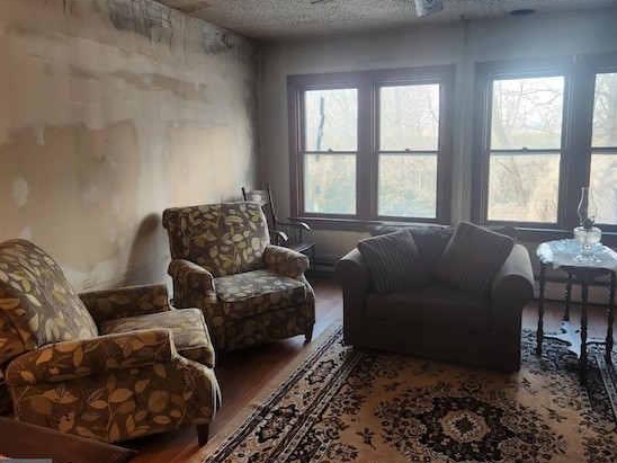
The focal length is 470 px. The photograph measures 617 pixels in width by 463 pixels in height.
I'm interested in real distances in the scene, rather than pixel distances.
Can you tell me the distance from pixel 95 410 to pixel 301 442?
0.96 metres

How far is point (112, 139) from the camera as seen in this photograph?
343 cm

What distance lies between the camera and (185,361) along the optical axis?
2287mm

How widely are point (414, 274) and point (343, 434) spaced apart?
130cm

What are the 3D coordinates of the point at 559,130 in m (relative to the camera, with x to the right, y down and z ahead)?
(2.31, -0.94, 4.24)

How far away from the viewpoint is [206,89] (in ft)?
14.4

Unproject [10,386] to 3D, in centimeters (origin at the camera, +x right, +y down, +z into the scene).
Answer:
(-127, 66, 207)

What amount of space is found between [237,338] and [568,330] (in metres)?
2.31

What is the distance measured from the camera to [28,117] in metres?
2.84

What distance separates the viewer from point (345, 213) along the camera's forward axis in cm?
518

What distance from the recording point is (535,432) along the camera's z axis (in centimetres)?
234

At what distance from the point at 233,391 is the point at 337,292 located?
2063mm

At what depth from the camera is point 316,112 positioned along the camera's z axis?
5181mm

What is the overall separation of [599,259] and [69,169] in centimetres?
339

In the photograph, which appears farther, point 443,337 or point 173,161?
point 173,161

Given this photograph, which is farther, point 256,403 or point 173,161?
point 173,161

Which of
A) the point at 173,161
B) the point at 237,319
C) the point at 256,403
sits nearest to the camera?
the point at 256,403

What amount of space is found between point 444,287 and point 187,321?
171 cm

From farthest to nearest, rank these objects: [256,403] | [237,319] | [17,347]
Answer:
[237,319] > [256,403] > [17,347]

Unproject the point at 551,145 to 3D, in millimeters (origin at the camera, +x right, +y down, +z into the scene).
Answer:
(2260, -798, 4287)

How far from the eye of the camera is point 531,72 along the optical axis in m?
4.24

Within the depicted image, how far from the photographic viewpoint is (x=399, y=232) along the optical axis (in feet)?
11.5

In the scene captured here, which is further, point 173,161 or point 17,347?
point 173,161
